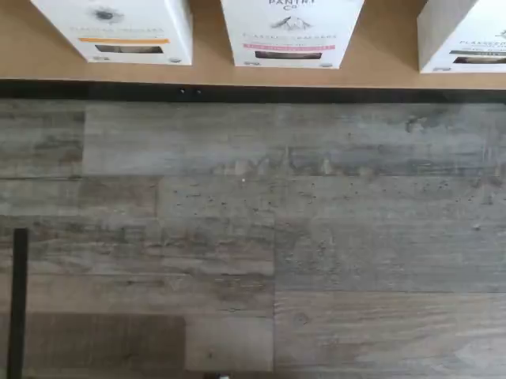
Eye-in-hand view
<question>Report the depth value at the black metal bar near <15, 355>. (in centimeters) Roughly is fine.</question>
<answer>About 58 centimeters</answer>
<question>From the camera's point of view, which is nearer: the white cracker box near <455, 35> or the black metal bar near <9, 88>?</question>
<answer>The white cracker box</answer>
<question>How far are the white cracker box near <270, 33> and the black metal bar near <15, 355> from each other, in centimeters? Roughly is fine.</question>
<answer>About 48 centimeters</answer>
